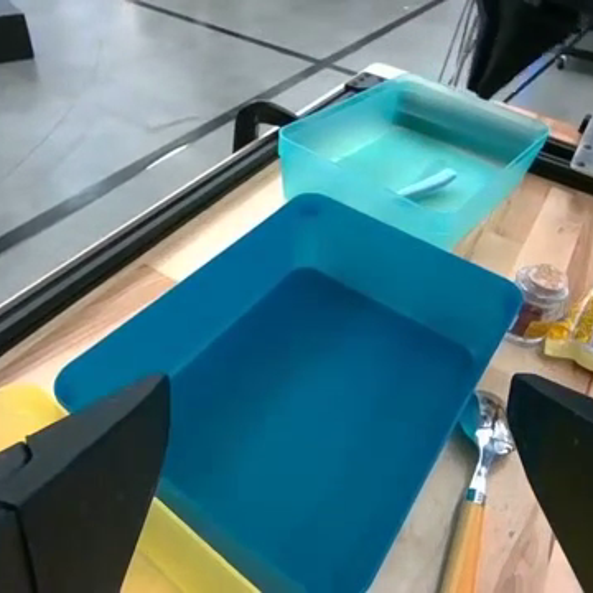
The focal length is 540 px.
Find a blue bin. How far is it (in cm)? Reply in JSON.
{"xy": [322, 340], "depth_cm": 40.5}
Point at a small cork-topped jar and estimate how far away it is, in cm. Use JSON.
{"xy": [542, 280], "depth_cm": 39.4}
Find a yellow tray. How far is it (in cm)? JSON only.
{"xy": [177, 565], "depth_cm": 25.5}
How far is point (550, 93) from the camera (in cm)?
319.6
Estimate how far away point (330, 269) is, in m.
0.453
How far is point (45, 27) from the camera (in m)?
3.292
